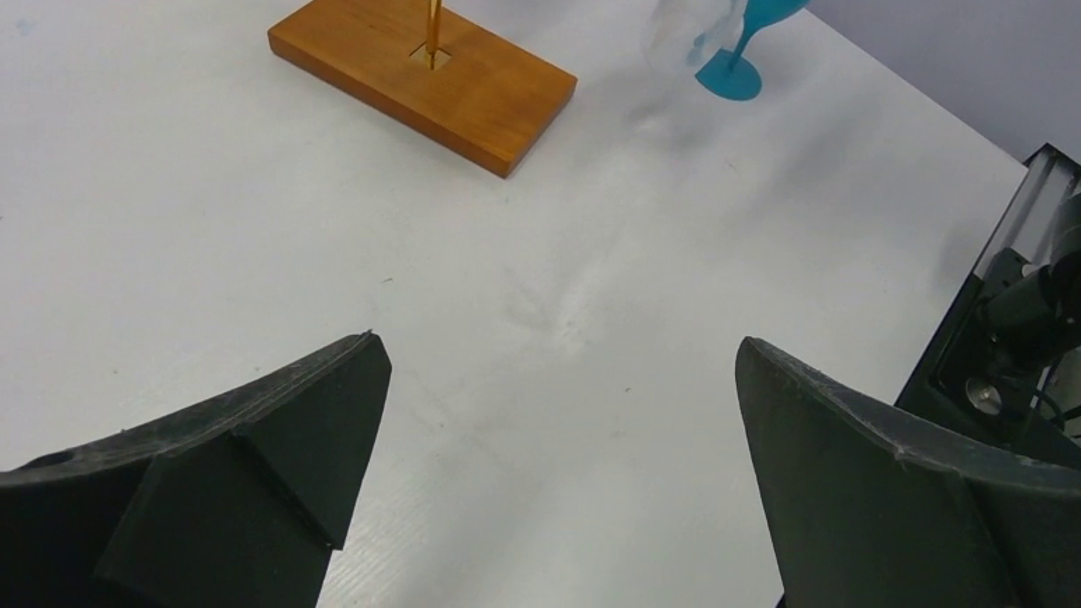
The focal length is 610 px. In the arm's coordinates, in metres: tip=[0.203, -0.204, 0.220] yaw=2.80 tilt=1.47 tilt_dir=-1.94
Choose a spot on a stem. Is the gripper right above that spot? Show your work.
Stem: pixel (436, 16)
Where the gripper would land: (473, 525)
Error right in the image ≈ -0.069 m
Error up in the image ≈ 0.341 m
Image right, in the arm's axes = (cos(yaw), sin(yaw)) = (cos(2.80), sin(2.80)) = (-0.942, 0.335)
Image up, in the arm's axes = (-sin(yaw), cos(yaw)) = (-0.335, -0.942)
Move = error right * image right + error up * image up = -0.069 * (-0.942, 0.335) + 0.341 * (-0.335, -0.942) = (-0.049, -0.344) m
Goal = tip + move = (0.203, -0.204) + (-0.049, -0.344) = (0.154, -0.548) m
Length of the move = sqrt((-0.049)^2 + (-0.344)^2) = 0.347 m
Lined up (within 0.02 m)? 0.347 >= 0.02, so no
